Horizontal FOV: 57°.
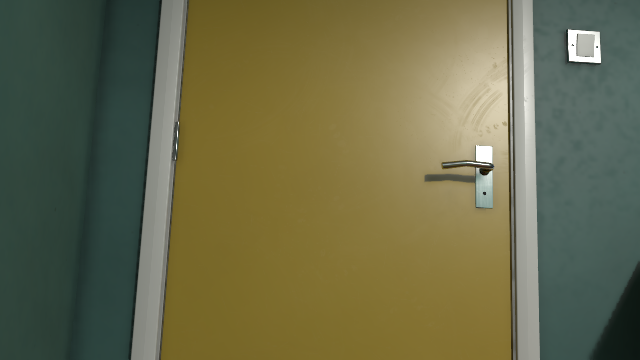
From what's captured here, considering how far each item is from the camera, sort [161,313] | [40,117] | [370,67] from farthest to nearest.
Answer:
1. [370,67]
2. [161,313]
3. [40,117]

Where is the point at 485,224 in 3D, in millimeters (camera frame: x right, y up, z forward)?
(386, -104, 1384)

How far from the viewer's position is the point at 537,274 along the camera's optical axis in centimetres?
135.9

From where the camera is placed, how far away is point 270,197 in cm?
135.5

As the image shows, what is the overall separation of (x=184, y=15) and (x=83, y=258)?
0.605 metres

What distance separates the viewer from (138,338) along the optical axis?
126.9cm

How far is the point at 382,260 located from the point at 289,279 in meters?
0.216

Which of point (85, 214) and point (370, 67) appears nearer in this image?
point (85, 214)

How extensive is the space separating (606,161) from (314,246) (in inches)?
28.94

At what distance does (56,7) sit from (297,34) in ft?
1.782

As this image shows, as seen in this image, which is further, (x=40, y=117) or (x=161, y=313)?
(x=161, y=313)

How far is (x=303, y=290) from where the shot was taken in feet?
4.356

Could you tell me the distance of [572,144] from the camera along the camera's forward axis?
4.692 ft

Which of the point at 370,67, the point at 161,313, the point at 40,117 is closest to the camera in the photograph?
the point at 40,117

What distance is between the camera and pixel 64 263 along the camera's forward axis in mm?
1205

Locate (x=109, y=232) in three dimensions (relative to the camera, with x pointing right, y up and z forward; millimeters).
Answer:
(-466, -116, 1313)

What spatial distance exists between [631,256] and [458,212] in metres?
0.424

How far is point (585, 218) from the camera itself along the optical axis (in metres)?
1.403

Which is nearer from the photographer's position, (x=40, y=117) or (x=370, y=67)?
(x=40, y=117)

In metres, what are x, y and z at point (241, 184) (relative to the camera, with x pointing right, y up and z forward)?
(-0.179, -0.010, 1.354)

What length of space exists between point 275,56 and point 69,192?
553 millimetres

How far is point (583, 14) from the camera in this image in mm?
1487

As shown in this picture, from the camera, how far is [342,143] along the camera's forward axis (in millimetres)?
1388
